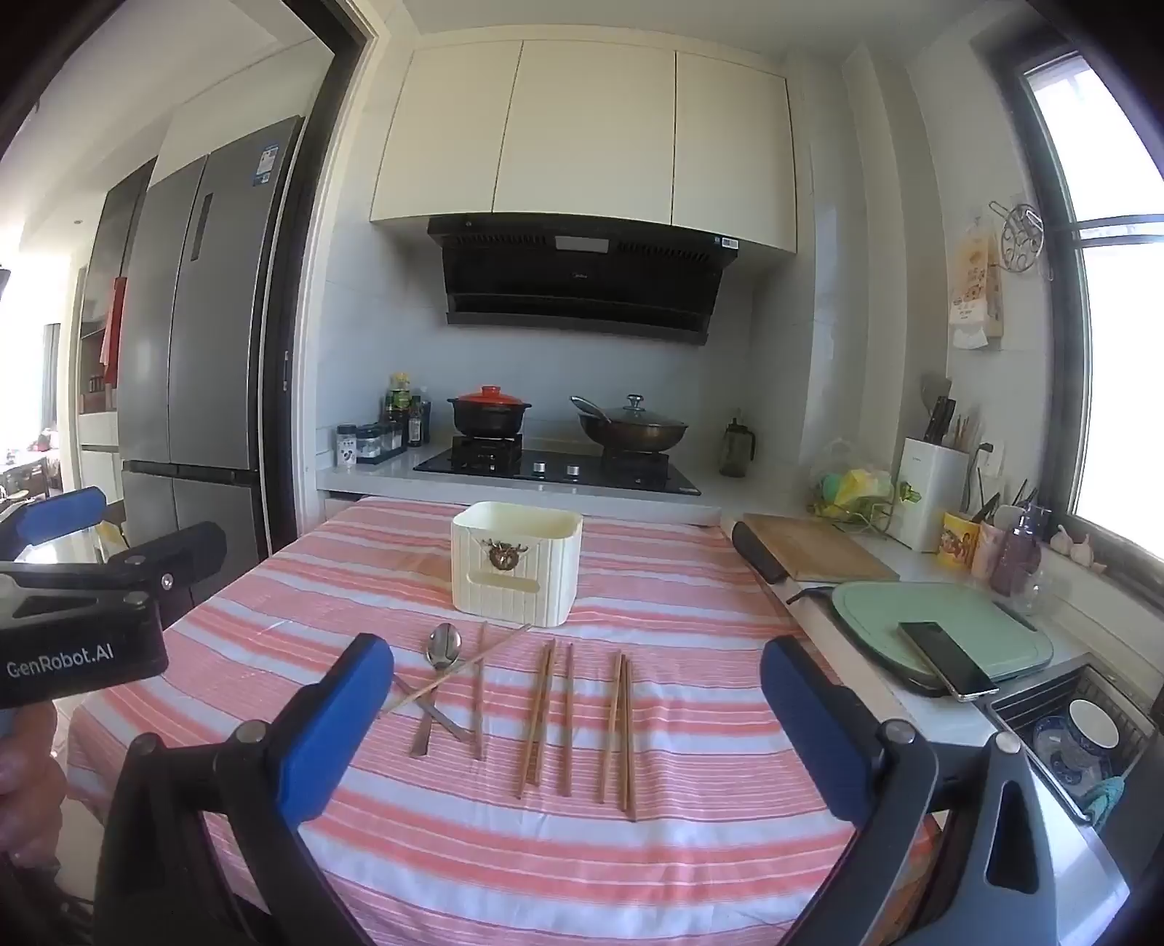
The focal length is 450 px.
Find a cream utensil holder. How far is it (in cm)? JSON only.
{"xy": [515, 557], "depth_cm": 54.8}
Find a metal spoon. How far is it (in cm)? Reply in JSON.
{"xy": [442, 652], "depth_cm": 47.1}
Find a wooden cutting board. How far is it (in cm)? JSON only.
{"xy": [814, 550], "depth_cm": 71.0}
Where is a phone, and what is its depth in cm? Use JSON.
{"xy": [931, 638], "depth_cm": 39.6}
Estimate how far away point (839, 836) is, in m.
0.24
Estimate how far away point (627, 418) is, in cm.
120.1
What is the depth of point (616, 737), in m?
0.38
